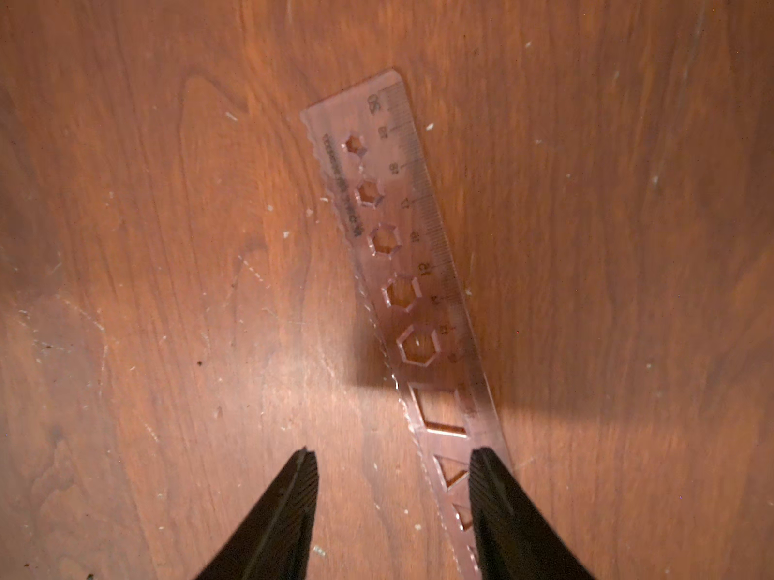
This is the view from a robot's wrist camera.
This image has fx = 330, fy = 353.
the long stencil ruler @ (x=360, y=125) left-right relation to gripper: Left.
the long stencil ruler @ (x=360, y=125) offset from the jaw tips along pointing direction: 4.4 centimeters.
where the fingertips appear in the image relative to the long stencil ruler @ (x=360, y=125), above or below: Below.
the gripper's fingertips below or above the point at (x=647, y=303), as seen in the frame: Below.
